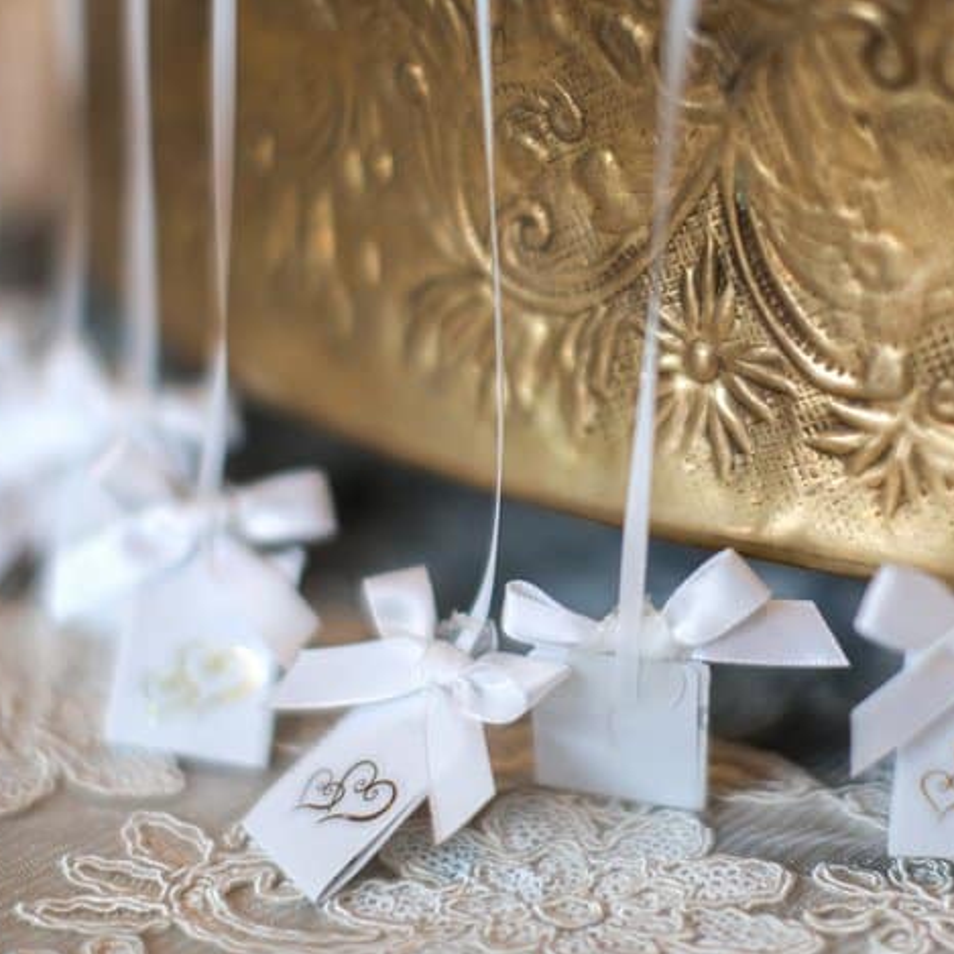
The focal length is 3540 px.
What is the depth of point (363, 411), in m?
0.47
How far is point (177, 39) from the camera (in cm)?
48.9
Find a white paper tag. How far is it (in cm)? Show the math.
Position in the image: (344, 796)
Endpoints: (281, 871), (428, 700)
Size in pixels = √((428 − 281)² + (871 − 700)²) = 225 px
Real size ≈ 2.7 cm
Depth = focal length × real size ÷ size in pixels = 3540 × 2.7 ÷ 225 = 42.5 cm
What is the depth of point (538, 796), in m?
0.44
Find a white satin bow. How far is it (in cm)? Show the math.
Position in the image: (692, 623)
Endpoints: (505, 615), (830, 631)
Size in pixels = √((830 − 505)² + (631 − 615)²) = 325 px
Real size ≈ 3.9 cm
Depth = focal length × real size ÷ size in pixels = 3540 × 3.9 ÷ 325 = 42.5 cm
